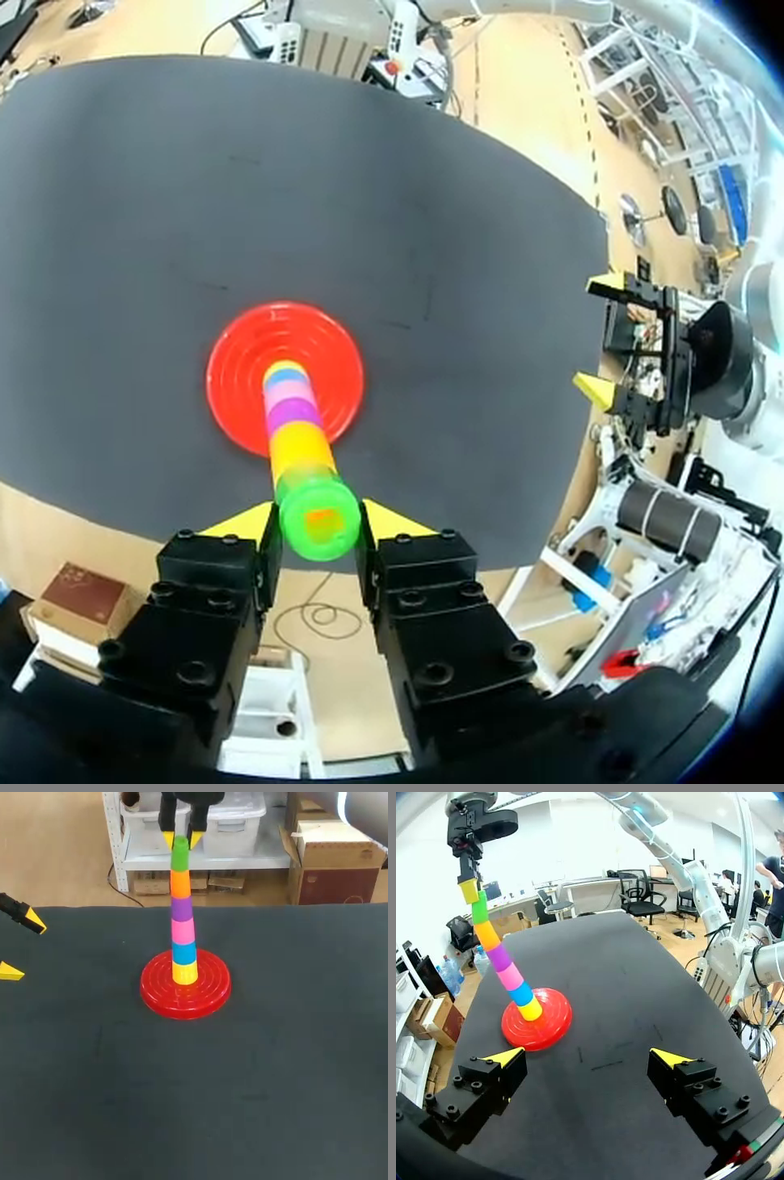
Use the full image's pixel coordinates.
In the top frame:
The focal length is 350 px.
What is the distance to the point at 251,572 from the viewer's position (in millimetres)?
75

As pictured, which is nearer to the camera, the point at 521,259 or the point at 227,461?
the point at 227,461

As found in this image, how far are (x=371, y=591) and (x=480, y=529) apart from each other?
459mm

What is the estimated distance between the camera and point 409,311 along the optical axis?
406 mm

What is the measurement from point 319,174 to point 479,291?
9.82 inches

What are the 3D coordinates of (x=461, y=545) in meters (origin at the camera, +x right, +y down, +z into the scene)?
(0.021, 0.044, 0.092)

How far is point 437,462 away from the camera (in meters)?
0.449

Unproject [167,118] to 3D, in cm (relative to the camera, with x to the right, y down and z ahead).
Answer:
(-26.9, -35.9, 26.7)

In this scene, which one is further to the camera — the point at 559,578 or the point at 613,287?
the point at 559,578

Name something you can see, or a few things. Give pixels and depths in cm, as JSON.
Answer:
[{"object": "green cylinder", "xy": [322, 515], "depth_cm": 10.5}]

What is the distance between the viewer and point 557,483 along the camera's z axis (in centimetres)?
54.5

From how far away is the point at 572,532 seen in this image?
5.563ft

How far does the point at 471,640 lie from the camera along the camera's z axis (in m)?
0.060

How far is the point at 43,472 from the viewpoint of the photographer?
0.275 metres

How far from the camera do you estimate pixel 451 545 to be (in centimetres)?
9.2

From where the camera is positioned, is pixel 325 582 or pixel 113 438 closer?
pixel 113 438

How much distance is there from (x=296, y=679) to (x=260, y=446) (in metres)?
1.326

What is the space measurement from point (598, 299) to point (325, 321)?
474 millimetres
